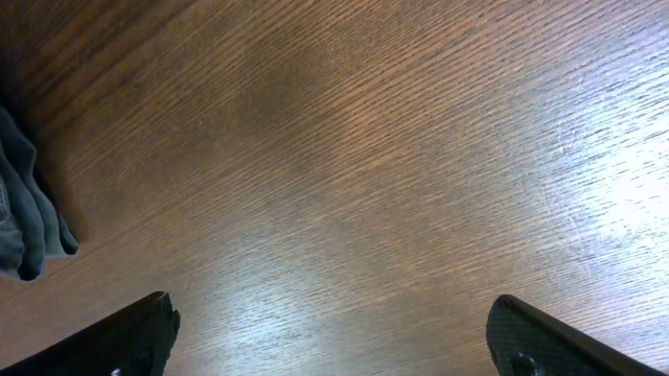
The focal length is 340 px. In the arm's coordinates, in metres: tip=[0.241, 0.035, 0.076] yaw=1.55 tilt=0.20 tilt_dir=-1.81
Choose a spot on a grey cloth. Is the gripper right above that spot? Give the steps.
Grey cloth: pixel (33, 222)
Where the gripper would land: (366, 190)
Error right in the picture ≈ -0.215 m
Error up in the picture ≈ -0.037 m
Picture right, in the arm's axes = (cos(yaw), sin(yaw)) = (cos(1.55), sin(1.55)) = (0.021, 1.000)
Picture up, in the arm's axes = (-sin(yaw), cos(yaw)) = (-1.000, 0.021)
Move = error right × picture right + error up × picture up = -0.215 × (0.021, 1.000) + (-0.037) × (-1.000, 0.021) = (0.032, -0.216) m
Target = tip + move = (0.241, 0.035) + (0.032, -0.216) = (0.273, -0.181) m
Distance to move = √(0.032² + (-0.216)²) = 0.218 m
Lined up (within 0.02 m)? 0.218 ≥ 0.02, so no
